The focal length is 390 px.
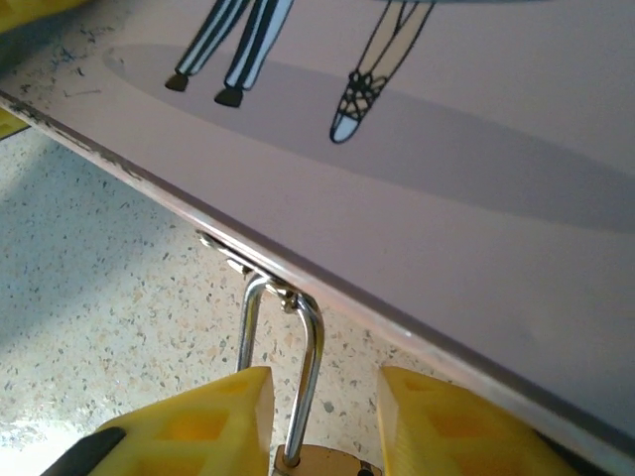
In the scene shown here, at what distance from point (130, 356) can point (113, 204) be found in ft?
0.277

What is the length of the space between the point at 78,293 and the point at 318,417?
0.152m

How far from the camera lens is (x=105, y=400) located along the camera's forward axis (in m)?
0.178

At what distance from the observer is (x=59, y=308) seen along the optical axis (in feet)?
0.691

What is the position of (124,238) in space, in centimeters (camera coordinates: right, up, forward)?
(-10.1, 0.2, 20.0)

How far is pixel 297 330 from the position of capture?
14.2 cm

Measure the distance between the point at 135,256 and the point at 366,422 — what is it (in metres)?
0.137

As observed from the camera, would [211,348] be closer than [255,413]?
No

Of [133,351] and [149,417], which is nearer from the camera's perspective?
[149,417]

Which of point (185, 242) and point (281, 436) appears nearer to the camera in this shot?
point (281, 436)

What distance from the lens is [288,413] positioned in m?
0.137

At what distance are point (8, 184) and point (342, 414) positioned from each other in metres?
0.286

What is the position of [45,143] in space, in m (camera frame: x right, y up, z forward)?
(-0.187, 0.067, 0.262)

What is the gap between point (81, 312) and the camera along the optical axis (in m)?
0.201

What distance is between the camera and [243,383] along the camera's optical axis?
0.081 metres

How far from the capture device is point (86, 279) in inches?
8.11

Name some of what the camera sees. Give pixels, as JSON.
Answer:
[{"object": "padlock", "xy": [317, 461]}]

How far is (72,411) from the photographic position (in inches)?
7.33
